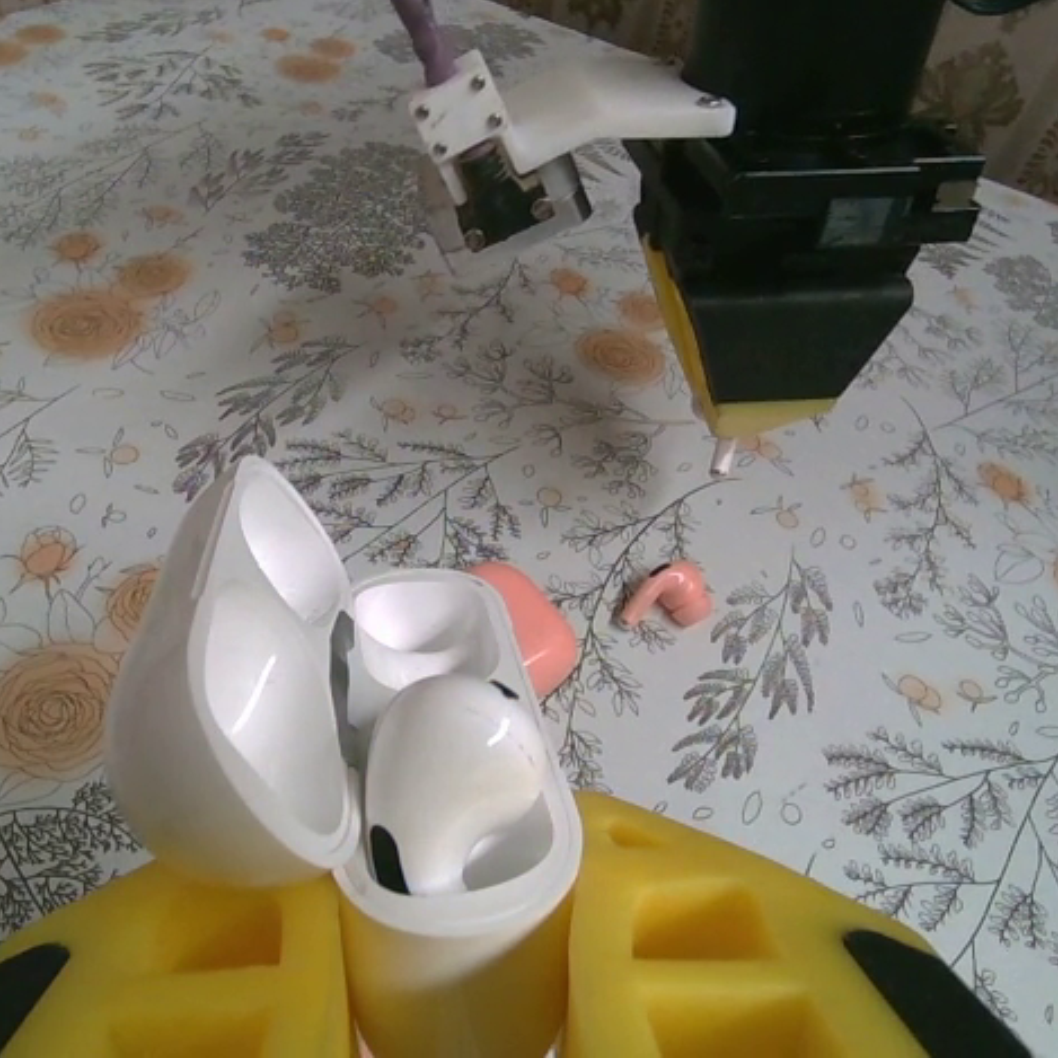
Suppose the docked white earbud near (459,759) is pushed on its right side, camera view. Does it slide toward the pink earbud near (673,585)?
Answer:
No.
An instruction says 'move ___ from the docked white earbud near (459,759) to reach the pink earbud near (673,585)' in the camera's view. Which word would make it wrong, right or left?
Answer:
Left.
